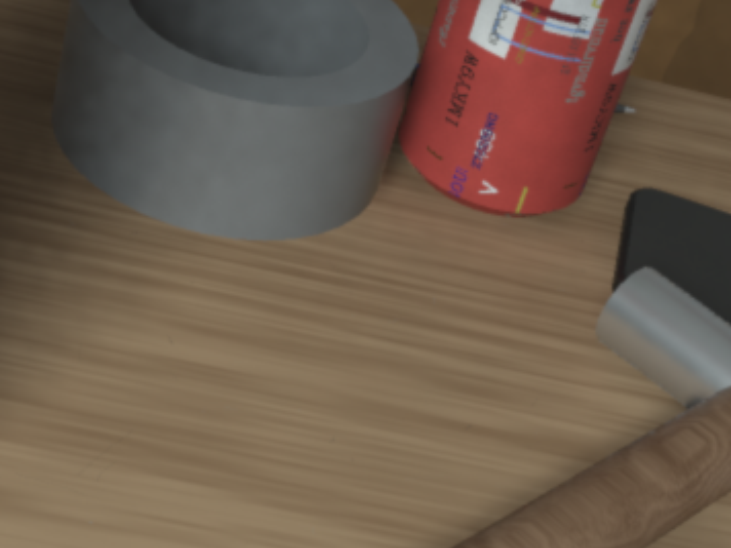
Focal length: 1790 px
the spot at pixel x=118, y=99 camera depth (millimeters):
521
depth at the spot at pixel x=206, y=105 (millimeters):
509
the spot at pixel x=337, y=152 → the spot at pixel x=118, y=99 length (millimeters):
66
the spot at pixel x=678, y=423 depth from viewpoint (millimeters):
478
